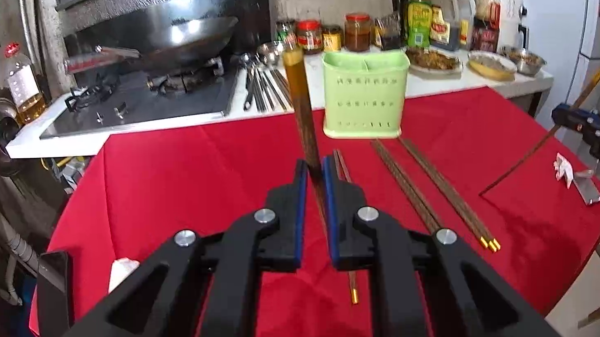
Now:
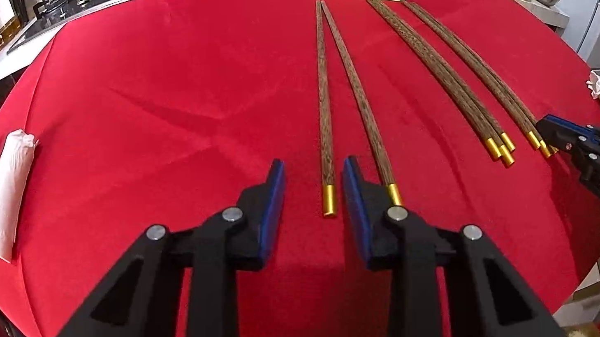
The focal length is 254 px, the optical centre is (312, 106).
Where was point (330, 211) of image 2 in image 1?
[355, 302]
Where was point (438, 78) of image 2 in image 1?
[418, 213]
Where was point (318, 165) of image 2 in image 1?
[347, 279]
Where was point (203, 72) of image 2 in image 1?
hidden
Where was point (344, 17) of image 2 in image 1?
[355, 166]
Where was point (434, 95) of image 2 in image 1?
[415, 226]
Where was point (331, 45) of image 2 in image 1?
hidden
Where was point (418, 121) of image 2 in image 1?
hidden
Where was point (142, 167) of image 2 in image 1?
hidden
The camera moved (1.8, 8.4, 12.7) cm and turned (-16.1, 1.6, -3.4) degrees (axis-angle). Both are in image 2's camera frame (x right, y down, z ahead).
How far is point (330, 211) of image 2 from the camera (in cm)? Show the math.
Same point in image 1: (355, 302)
Lens distortion: too large to triangulate
Estimated depth ≈ 11.5 cm
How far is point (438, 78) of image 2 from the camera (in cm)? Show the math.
Same point in image 1: (418, 213)
Lens distortion: too large to triangulate
Estimated depth ≈ 19.1 cm
